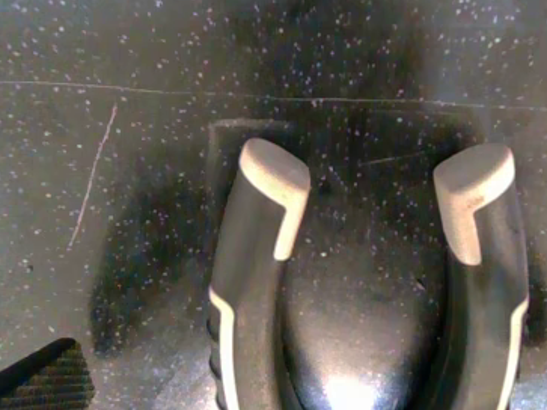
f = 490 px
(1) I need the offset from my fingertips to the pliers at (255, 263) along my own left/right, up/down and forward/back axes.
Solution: Left: 0.9 cm, up: 2.9 cm, back: 0.5 cm
